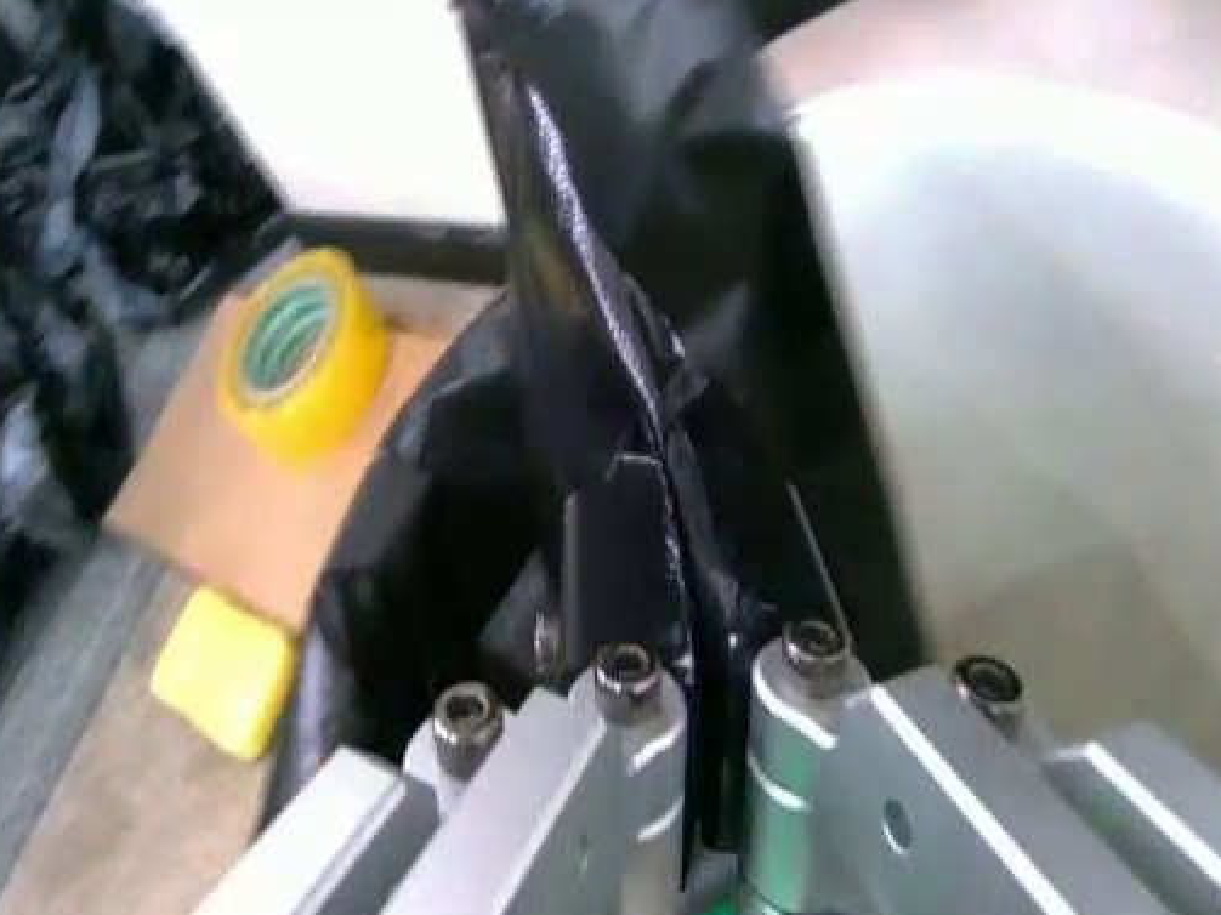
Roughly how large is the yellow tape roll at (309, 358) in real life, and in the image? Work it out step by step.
Actual size ≈ 12.5 cm
Edge pixels: (249, 299), (363, 412)
Size in the image = √((363 - 249)² + (412 - 299)²) = 161 px
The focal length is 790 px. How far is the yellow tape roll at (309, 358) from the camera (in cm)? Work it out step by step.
Distance from the camera = focal length · actual size / size in the image = 790 · 12.5 / 161 = 61.3 cm
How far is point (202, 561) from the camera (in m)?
0.58
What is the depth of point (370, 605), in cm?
21.4
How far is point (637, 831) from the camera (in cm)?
8.6
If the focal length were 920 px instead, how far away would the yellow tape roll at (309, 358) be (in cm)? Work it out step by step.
Distance from the camera = focal length · actual size / size in the image = 920 · 12.5 / 161 = 71.4 cm
